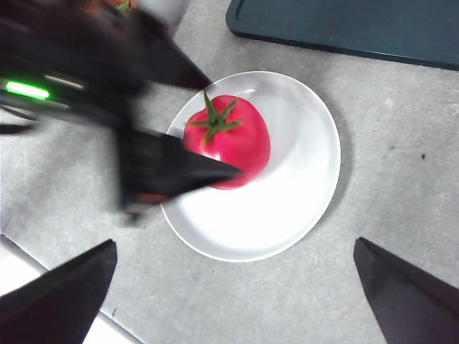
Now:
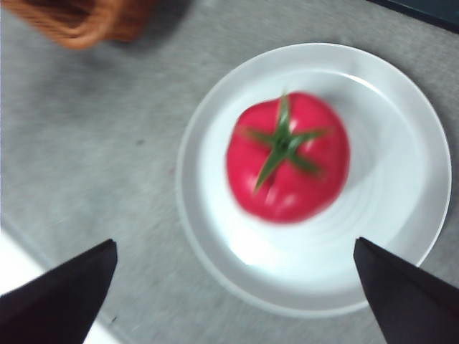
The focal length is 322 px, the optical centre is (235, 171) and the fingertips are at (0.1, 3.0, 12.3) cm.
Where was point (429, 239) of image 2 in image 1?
[332, 188]
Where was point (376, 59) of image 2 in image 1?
[277, 74]
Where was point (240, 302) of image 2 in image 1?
[212, 271]
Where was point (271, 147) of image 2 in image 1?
[208, 126]
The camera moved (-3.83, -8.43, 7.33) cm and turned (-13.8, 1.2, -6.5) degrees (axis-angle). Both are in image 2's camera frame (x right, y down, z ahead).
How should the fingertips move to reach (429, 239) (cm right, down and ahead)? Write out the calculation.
Match in image 1: (332, 188)
Lens distortion: small
Corrected for the turn = (332, 188) rotated by (13.8, -1.2, 6.5) degrees = (328, 121)
Shift in y = 121 - 239 = -118 px
Pixels from centre = 121 - 171 = -50 px
Depth = (focal length * move down - pixels from centre * move ahead) / shift = (322 * (-8.43) - (-50) * 7.33) / (-118) = (-2714.46 - (-366.5)) / (-118) = -2347.96 / (-118) = 19.9 cm
Right of the camera = (x - centre x) * depth / focal length = (429 - 235) * 19.9 / 322 = 12.0 cm
Down from the camera = (y - centre y) * depth / focal length = (239 - 171) * 19.9 / 322 = 4.2 cm
From the fingertips = (right, down, depth) - fingertips = (12.0, 4.2, 19.9) - (0.1, 3.0, 12.3) = (11.9, 1.2, 7.6) cm
Between the fingers? no
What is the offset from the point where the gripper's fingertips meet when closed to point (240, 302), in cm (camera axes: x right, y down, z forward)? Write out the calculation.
Match in image 1: (212, 271)
Lens distortion: small
Corrected for the turn = (212, 271) rotated by (13.8, -1.2, 6.5) degrees = (200, 187)
Shift in y = 187 - 302 = -115 px
Pixels from centre = 187 - 171 = 16 px
Depth = (focal length * move down - pixels from centre * move ahead) / shift = (322 * (-8.43) - 16 * 7.33) / (-115) = (-2714.46 - 117.28) / (-115) = -2831.74 / (-115) = 24.6 cm
Right of the camera = (x - centre x) * depth / focal length = (240 - 235) * 24.6 / 322 = 0.4 cm
Down from the camera = (y - centre y) * depth / focal length = (302 - 171) * 24.6 / 322 = 10.0 cm
From the fingertips = (right, down, depth) - fingertips = (0.4, 10.0, 24.6) - (0.1, 3.0, 12.3) = (0.3, 7.0, 12.3) cm
Between the fingers? no
